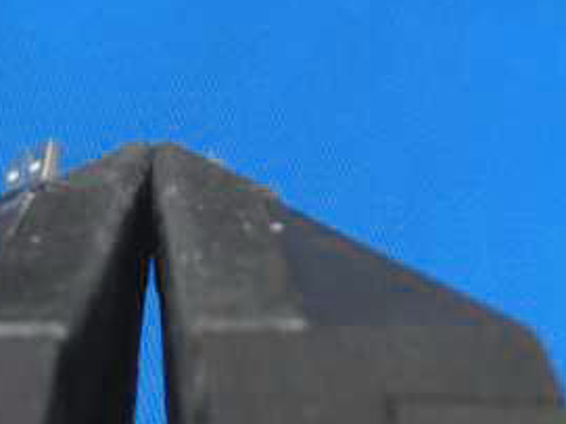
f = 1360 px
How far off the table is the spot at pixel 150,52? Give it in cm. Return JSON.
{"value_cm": 0.0}
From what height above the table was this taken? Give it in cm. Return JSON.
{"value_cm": 21.8}
